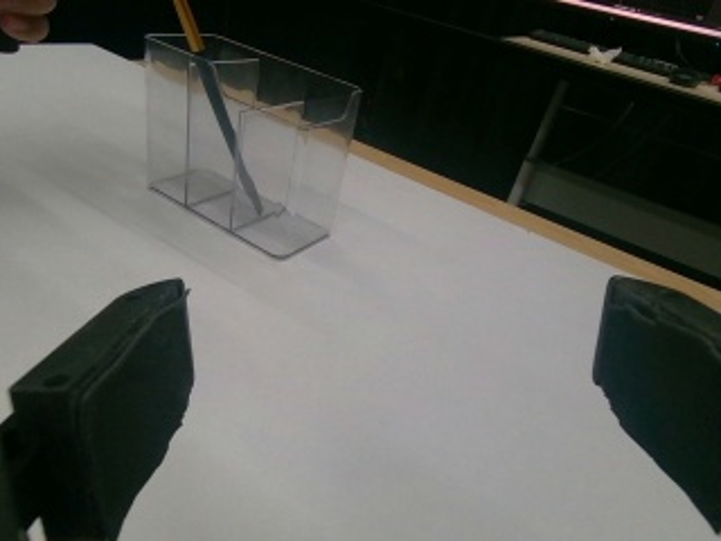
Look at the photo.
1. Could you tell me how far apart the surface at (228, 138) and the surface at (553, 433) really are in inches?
9.2
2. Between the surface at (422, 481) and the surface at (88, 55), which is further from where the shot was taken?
surface at (88, 55)
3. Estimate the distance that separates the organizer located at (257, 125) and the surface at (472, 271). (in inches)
7.0
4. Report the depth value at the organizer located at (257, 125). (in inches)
10.6
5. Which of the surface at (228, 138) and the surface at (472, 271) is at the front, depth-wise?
surface at (228, 138)
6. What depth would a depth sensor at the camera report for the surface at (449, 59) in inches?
61.9
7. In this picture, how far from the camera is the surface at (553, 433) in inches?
9.2
